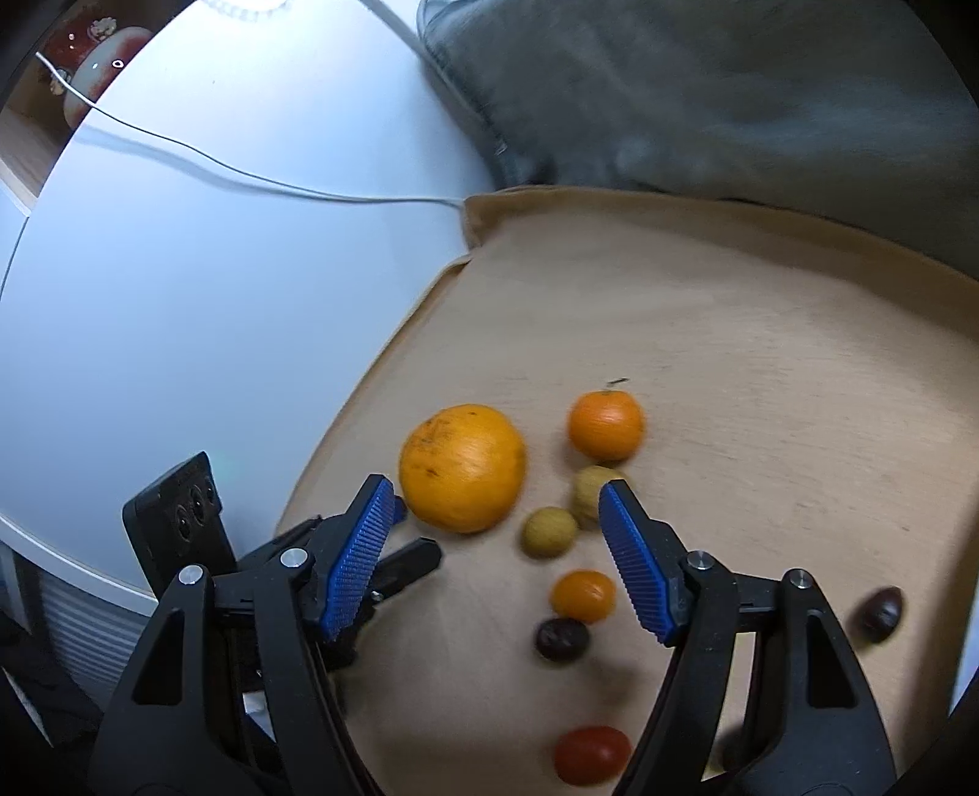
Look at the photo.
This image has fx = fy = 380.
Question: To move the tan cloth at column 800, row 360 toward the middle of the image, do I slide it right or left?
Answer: left

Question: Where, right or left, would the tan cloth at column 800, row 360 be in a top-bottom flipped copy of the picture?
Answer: right

